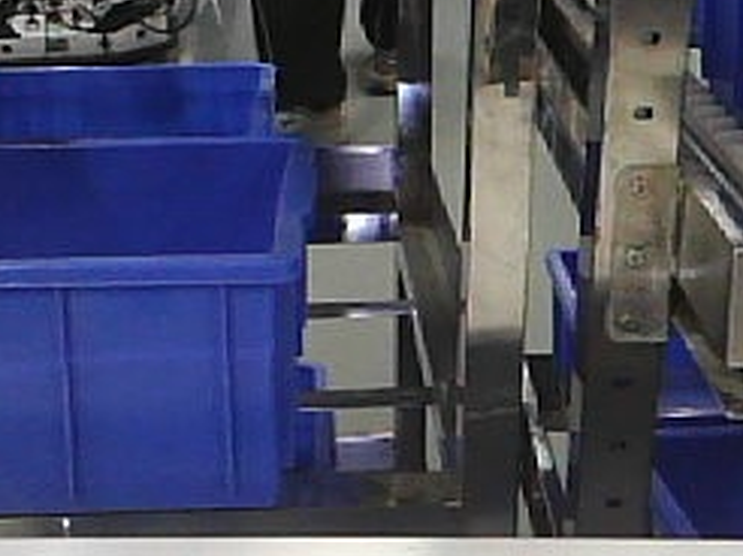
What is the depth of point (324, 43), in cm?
303.3
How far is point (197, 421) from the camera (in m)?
0.942
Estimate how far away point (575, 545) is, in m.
0.851
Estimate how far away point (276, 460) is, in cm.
95.4
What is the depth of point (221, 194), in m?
1.235
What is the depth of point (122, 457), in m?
0.947
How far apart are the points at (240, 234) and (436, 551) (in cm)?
46.4
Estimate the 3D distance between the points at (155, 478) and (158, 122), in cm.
76.7
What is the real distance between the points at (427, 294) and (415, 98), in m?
0.360
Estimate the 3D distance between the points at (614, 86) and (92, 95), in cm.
87.6
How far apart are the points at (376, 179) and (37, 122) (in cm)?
38.3
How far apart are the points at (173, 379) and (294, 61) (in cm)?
209.4
